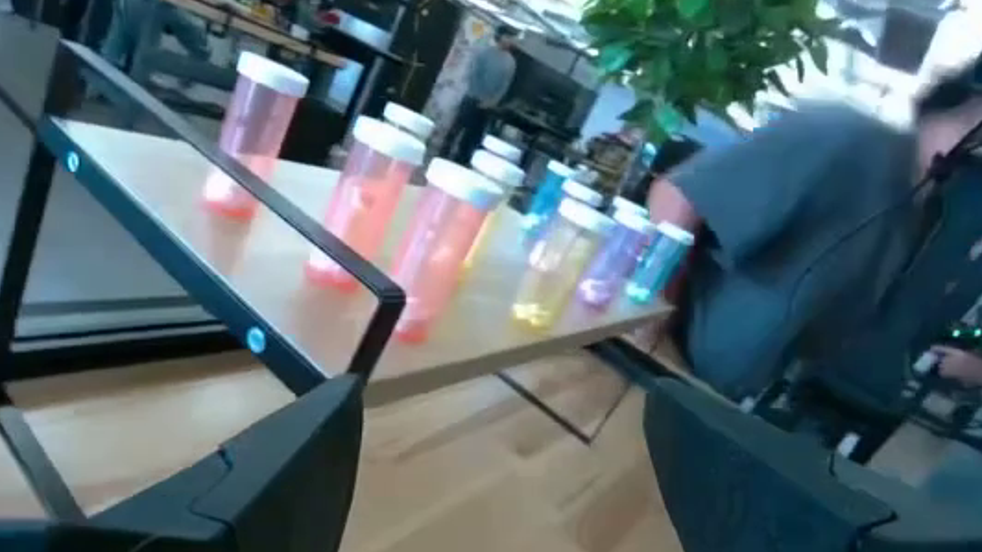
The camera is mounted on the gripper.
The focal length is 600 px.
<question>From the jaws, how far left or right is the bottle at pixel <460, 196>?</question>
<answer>Left by 11 millimeters.</answer>
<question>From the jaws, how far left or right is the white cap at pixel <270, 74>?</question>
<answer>Left by 84 millimeters.</answer>
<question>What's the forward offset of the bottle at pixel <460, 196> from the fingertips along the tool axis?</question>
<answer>About 95 millimeters.</answer>
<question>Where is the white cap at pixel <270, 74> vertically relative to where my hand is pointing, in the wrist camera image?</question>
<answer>Up by 59 millimeters.</answer>
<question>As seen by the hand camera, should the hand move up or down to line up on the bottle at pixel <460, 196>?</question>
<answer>Up.</answer>
